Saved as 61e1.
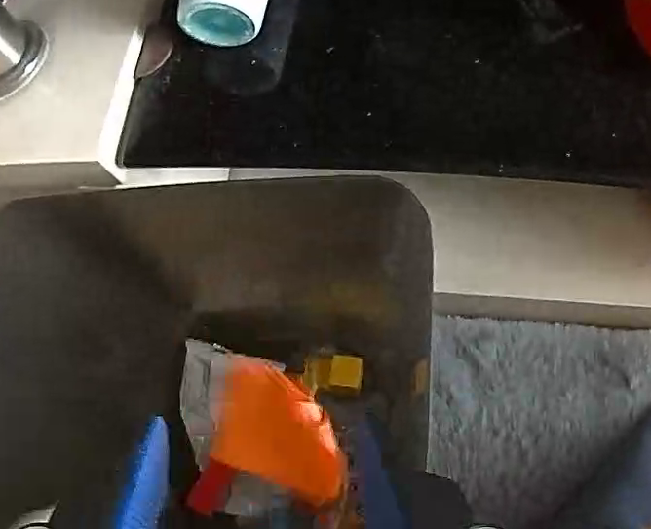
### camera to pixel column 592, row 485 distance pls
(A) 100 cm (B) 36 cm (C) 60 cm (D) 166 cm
B

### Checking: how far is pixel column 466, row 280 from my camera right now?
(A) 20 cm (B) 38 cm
B

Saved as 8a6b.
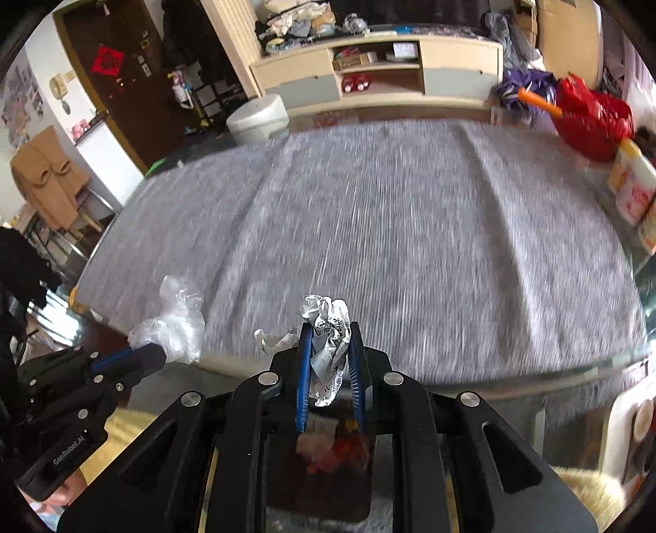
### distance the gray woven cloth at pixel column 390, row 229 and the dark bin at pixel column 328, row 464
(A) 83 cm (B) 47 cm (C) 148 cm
B

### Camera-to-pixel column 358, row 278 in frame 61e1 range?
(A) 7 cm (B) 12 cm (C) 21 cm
C

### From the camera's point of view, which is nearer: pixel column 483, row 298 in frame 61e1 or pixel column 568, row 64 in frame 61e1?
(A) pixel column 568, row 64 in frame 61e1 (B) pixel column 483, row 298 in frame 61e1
A

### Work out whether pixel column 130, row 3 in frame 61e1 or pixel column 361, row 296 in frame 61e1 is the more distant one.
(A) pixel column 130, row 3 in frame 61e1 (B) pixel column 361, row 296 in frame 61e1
A

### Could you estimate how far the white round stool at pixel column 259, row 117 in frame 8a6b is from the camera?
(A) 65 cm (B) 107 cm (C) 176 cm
B

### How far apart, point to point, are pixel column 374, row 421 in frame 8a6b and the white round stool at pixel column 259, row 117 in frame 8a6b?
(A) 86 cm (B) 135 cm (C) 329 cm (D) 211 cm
B

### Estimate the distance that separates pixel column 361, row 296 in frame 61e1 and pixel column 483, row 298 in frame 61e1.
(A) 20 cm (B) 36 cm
A

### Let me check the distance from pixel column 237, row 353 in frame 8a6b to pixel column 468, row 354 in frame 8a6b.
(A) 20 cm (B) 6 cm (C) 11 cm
A

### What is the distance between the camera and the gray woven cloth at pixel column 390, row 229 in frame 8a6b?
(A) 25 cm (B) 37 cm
A

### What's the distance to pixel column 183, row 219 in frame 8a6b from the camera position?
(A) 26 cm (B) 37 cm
B

